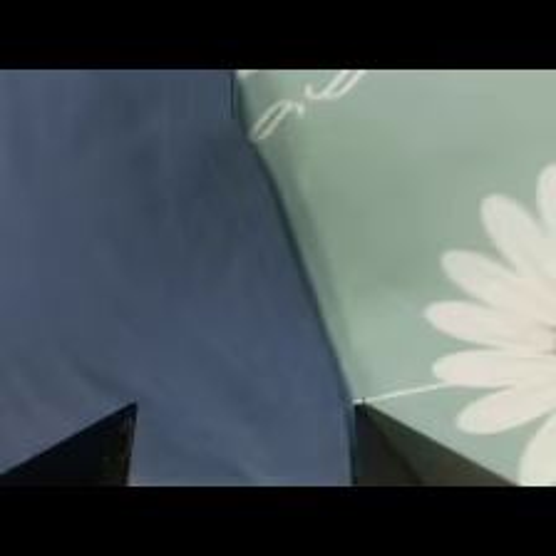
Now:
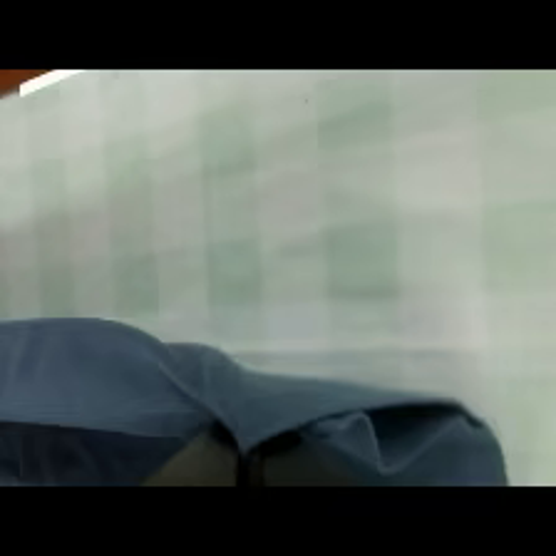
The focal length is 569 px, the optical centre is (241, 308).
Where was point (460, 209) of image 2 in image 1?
out of view
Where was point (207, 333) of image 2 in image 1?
out of view
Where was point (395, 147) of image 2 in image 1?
out of view
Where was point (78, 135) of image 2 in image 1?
out of view
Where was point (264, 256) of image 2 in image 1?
out of view
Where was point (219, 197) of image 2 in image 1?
out of view
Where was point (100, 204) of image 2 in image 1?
out of view
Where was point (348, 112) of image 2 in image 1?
out of view
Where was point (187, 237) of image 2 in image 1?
out of view
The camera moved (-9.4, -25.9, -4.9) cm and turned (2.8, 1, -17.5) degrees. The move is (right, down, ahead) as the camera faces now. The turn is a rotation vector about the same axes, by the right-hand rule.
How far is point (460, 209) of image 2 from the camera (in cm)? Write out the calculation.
Match in image 1: out of view, so can't triangulate
Depth: about 27.0 cm
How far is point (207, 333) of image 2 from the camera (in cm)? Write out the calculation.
Match in image 1: out of view, so can't triangulate
Depth: about 35.5 cm
